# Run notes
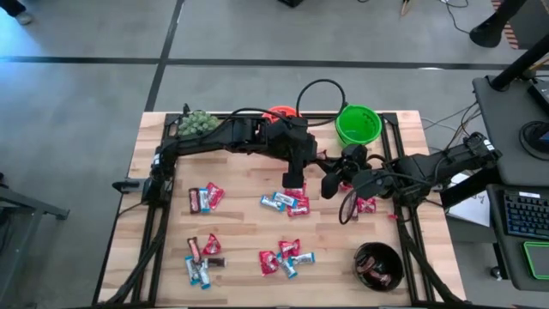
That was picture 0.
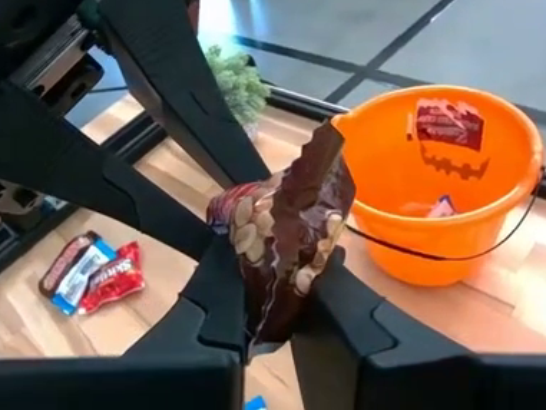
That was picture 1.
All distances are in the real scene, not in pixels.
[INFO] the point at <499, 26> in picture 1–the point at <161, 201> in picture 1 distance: 2512 mm.
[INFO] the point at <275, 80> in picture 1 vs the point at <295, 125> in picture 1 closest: The point at <295, 125> in picture 1.
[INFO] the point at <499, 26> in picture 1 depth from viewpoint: 2222 mm.
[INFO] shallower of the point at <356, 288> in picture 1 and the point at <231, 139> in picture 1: The point at <356, 288> in picture 1.
